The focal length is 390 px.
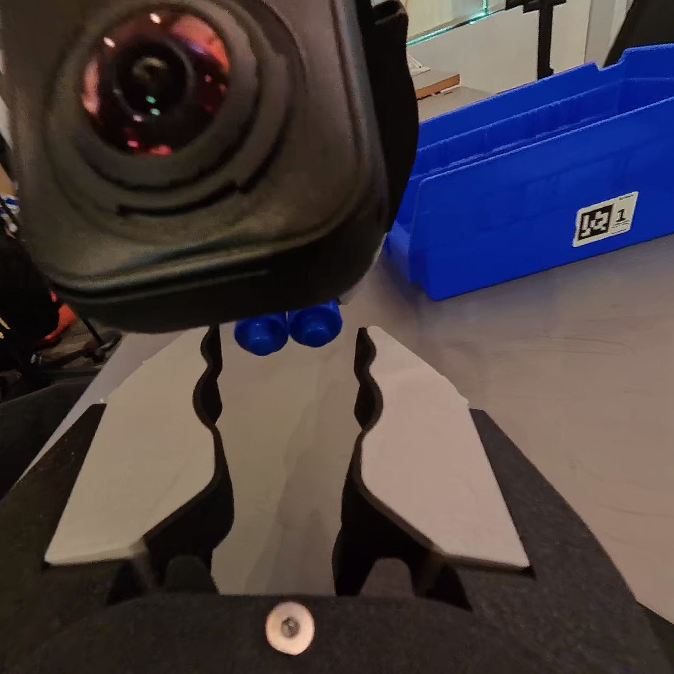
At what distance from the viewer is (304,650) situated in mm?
45

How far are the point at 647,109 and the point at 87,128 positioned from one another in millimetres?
339

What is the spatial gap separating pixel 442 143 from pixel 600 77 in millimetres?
164

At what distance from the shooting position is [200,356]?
102 mm

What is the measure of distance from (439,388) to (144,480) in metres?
0.07

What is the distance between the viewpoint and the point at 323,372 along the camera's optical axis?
30.0 cm

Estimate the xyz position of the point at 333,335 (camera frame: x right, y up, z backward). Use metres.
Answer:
(-0.002, 0.000, -0.132)

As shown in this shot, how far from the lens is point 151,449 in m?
0.07

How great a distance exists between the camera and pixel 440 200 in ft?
0.94

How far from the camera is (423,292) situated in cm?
36.1

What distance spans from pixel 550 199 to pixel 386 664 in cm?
32.3

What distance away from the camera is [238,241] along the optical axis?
0.133ft

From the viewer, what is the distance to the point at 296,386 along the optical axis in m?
0.29

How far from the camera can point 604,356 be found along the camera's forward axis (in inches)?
9.93

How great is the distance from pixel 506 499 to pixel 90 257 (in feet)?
0.25

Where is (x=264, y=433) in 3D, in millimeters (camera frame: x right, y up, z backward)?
(-52, -67, -258)

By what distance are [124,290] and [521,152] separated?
0.969 ft

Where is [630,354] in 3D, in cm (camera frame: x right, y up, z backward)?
(16.6, -1.2, -24.9)
